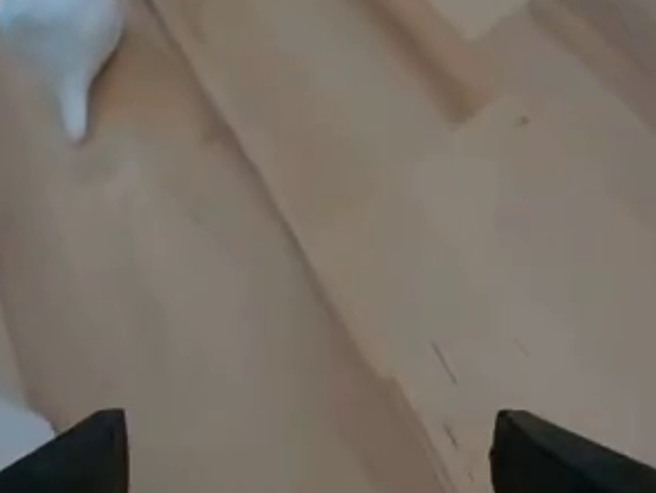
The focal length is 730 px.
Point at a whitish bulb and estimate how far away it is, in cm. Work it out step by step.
Pixel: (57, 19)
Opposite edges: (34, 71), (121, 11)
Apparent size = √((121 − 34)² + (71 − 11)²) = 106 px
Actual size ≈ 5.2 cm
Distance = focal length × actual size ÷ apparent size = 730 × 5.2 ÷ 106 = 35.8 cm
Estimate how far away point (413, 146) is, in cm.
26.5
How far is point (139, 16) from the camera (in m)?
0.370
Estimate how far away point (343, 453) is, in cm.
23.9
